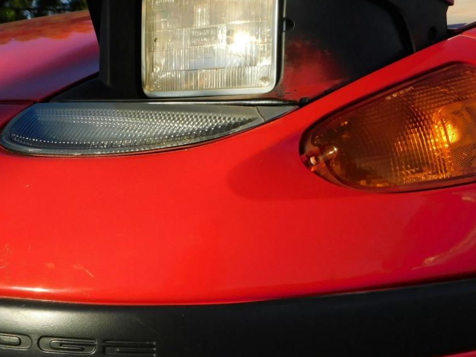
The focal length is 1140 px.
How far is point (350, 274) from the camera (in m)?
1.099
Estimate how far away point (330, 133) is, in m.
1.148
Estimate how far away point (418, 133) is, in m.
1.142
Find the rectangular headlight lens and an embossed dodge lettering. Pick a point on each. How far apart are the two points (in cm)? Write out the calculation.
Rectangular headlight lens: pixel (211, 34), depth ≈ 119.4 cm
Embossed dodge lettering: pixel (24, 340), depth ≈ 109.8 cm
Offset in the image plane ≈ 36.1 cm
Depth offset = 119.4 - 109.8 = 9.6 cm
Distance = √(offset in the image plane² + depth offset²) = √(36.1² + 9.6²) = 37.4 cm
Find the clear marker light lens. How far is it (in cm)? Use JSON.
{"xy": [126, 126], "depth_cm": 120.2}
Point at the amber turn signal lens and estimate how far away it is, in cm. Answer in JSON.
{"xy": [423, 133], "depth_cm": 114.2}
